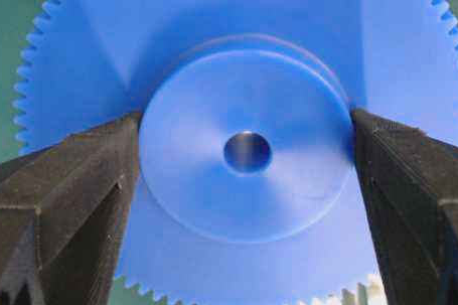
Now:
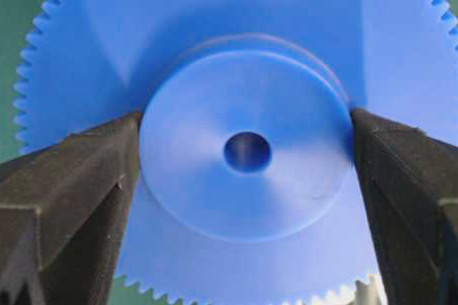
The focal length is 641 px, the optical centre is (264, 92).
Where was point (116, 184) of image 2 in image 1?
on the gripper
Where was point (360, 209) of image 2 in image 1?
moved
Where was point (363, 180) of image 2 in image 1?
on the gripper
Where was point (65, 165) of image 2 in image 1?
on the gripper
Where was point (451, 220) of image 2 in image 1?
on the gripper
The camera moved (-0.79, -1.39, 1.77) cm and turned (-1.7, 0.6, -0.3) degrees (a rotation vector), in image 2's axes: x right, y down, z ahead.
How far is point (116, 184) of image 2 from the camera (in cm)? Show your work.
Match in image 1: it moves with the camera, so can't triangulate
Depth by eye ≈ 14.2 cm
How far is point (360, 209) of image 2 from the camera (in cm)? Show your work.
Match in image 1: it moved, so can't triangulate
Depth by eye ≈ 15.9 cm
